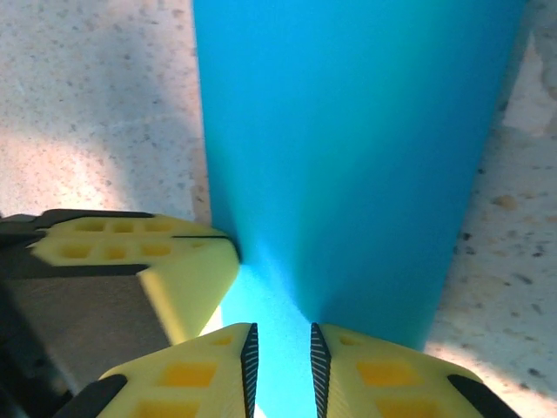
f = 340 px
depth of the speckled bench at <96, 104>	16.6 centimetres
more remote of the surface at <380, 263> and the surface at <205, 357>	the surface at <380, 263>
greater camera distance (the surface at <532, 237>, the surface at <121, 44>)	the surface at <121, 44>
